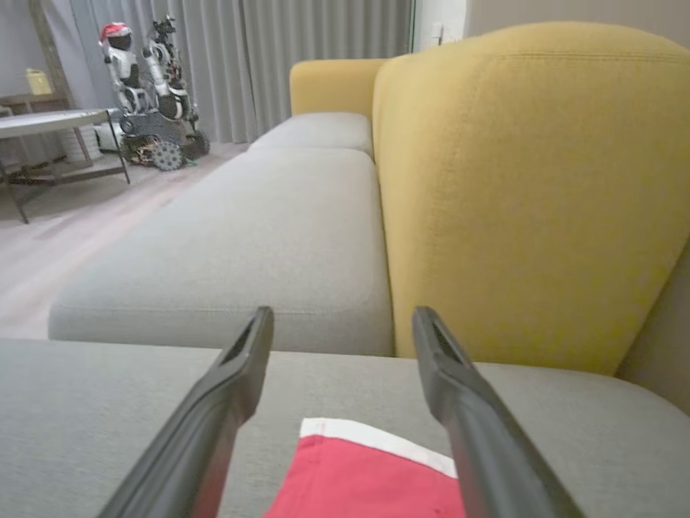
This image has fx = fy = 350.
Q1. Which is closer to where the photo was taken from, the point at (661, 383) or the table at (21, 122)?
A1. the point at (661, 383)

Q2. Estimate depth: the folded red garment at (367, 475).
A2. 8 in

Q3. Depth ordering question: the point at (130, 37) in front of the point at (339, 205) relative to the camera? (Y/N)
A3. N

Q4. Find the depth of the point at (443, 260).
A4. 16 in

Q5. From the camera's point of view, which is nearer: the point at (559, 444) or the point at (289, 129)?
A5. the point at (559, 444)

